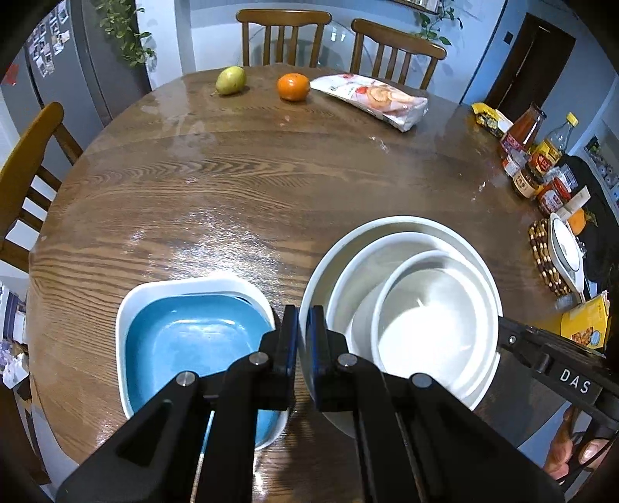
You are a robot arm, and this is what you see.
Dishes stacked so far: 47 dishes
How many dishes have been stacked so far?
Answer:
47 dishes
Assess if the round wooden table at (271, 186) is at a larger distance from the camera than the pear at (231, 80). Write 1 for yes and 0 for no.
Answer:
0
Where along the depth axis is the snack bag at (371, 99), counting from the camera?
Answer:
about 34.4 cm
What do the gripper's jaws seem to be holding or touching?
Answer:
The jaws seem to be pinching the left rim of the largest round white bowl.
Estimate the depth separation of pixel (151, 103) relative to the blue square plate at (194, 341).
Answer:
about 18.8 cm
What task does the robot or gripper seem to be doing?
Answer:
It seems to be handling and stacking dishes, with the bowls nested inside one another.
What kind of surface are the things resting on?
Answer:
They are on a round, dark brown wooden table with chairs around it.
does the camera sit more than 28 cm from the white square plate at (128, 310)
Write 1 for yes and 0 for no.
Answer:
0
